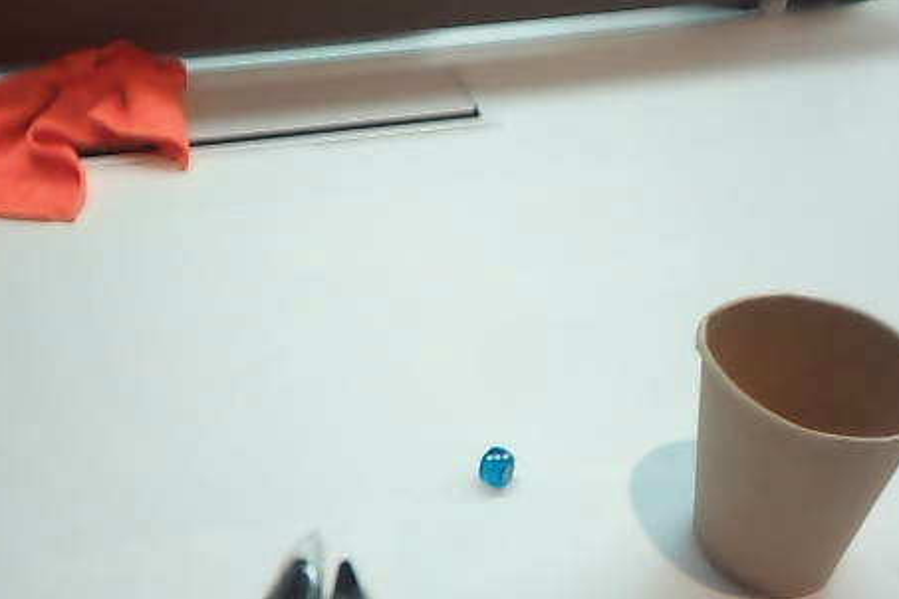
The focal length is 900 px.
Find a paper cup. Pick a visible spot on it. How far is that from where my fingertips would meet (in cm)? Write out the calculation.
Where the fingertips would meet: at (317, 597), depth ~ 9.5 cm
Paper cup: at (806, 443), depth ~ 27.8 cm
Forward = object depth - fingertip depth = 27.8 - 9.5 = 18.3 cm
Right of the fingertips ~ 13.2 cm
Down from the fingertips ~ 2.6 cm
Distance = sqrt(forward**2 + right**2 + down**2) = sqrt(18.3**2 + 13.2**2 + 2.6**2) = 22.7 cm
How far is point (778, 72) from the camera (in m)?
0.73
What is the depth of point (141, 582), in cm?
34.2
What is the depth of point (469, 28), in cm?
81.5
